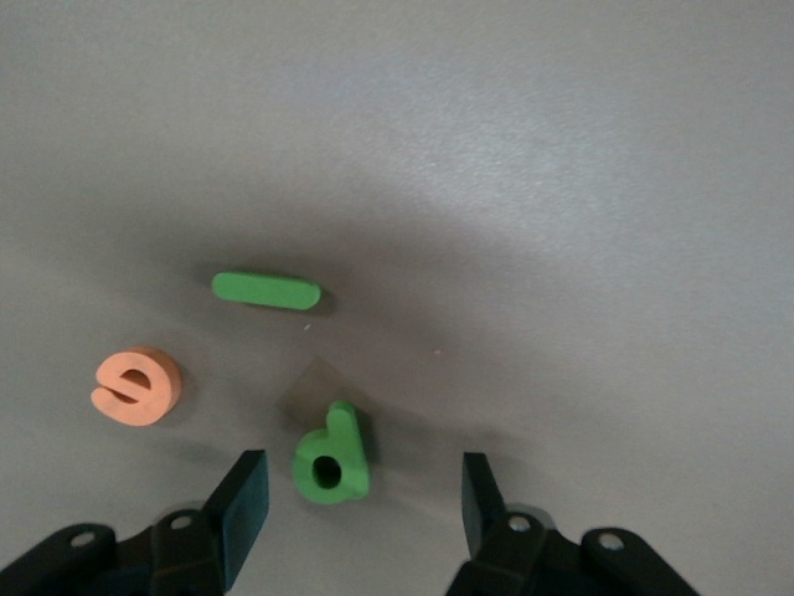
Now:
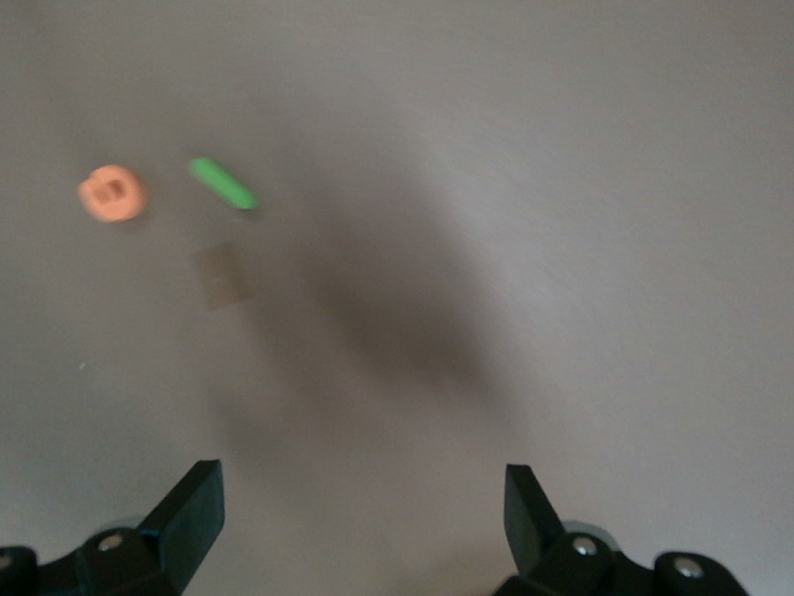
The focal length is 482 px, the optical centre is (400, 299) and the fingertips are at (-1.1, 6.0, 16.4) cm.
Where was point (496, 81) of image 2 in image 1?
out of view
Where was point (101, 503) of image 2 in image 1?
out of view
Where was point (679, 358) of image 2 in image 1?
out of view
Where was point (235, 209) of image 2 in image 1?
[300, 312]
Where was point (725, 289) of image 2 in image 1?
out of view
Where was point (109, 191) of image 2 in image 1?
[131, 387]
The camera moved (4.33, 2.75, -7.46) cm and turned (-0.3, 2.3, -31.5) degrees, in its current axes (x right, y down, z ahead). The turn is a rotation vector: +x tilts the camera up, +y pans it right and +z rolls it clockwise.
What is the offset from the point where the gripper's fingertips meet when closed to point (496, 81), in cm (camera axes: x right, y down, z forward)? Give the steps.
In image 1: out of view, so can't triangulate
Estimated depth ≈ 21.7 cm
Right of the camera = (x - centre x) × depth / focal length = (496 - 400) × 21.7 / 482 = 4.3 cm
Down from the camera = (y - centre y) × depth / focal length = (81 - 299) × 21.7 / 482 = -9.8 cm
From the fingertips = (right, down, depth) - fingertips = (4.3, -9.8, 21.7) - (-1.1, 6.0, 16.4) = (5.4, -15.8, 5.3) cm
Between the fingers? no
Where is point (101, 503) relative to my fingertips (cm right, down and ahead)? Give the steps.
In image 1: out of view, so can't triangulate
Estimated depth ≈ 26.3 cm
Right of the camera ≈ -16.5 cm
Down from the camera ≈ 11.3 cm
From the fingertips = (right, down, depth) - fingertips = (-16.5, 11.3, 26.3) - (-1.1, 6.0, 16.4) = (-15.4, 5.3, 9.9) cm
Between the fingers? no
